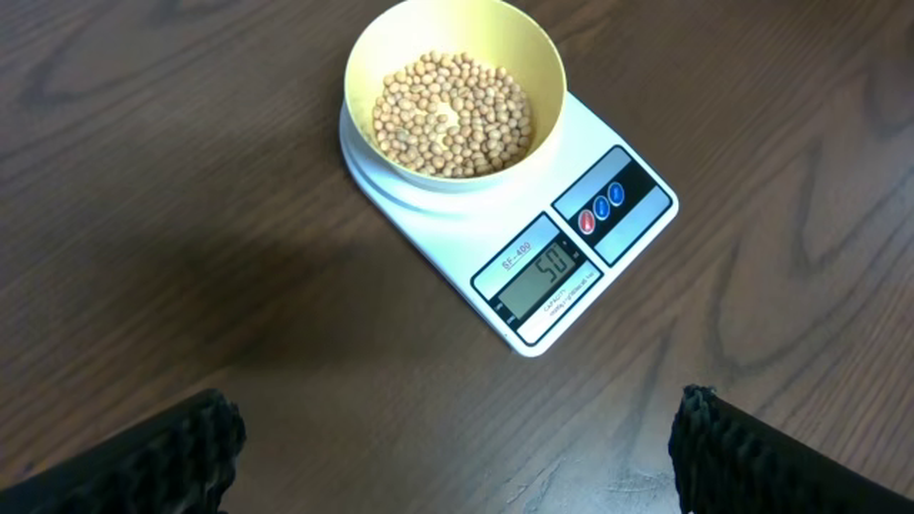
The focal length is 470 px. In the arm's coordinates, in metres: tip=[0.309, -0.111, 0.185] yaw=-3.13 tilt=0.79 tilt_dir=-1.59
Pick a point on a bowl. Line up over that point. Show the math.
Bowl: at (480, 27)
Going straight down, the gripper lands at: (448, 419)
Offset right in the image ≈ 0.017 m
Offset up in the image ≈ 0.232 m
Image right, in the arm's axes = (cos(yaw), sin(yaw)) = (cos(-3.13), sin(-3.13)) = (-1.000, -0.012)
Image up, in the arm's axes = (-sin(yaw), cos(yaw)) = (0.012, -1.000)
Move = offset right * image right + offset up * image up = 0.017 * (-1.000, -0.012) + 0.232 * (0.012, -1.000) = (-0.014, -0.232) m
Target = tip + move = (0.309, -0.111) + (-0.014, -0.232) = (0.295, -0.343) m
Distance to move = sqrt((-0.014)^2 + (-0.232)^2) = 0.232 m
Lined up already (within 0.02 m)? 0.232 >= 0.02, so no
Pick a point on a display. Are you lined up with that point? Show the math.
Display: at (547, 270)
Going straight down, the gripper lands at: (448, 419)
Offset right in the image ≈ 0.060 m
Offset up in the image ≈ 0.087 m
Image right, in the arm's axes = (cos(yaw), sin(yaw)) = (cos(-3.13), sin(-3.13)) = (-1.000, -0.012)
Image up, in the arm's axes = (-sin(yaw), cos(yaw)) = (0.012, -1.000)
Move = offset right * image right + offset up * image up = 0.060 * (-1.000, -0.012) + 0.087 * (0.012, -1.000) = (-0.059, -0.088) m
Target = tip + move = (0.309, -0.111) + (-0.059, -0.088) = (0.250, -0.199) m
Distance to move = sqrt((-0.059)^2 + (-0.088)^2) = 0.106 m
Lined up (within 0.02 m)? 0.106 >= 0.02, so no
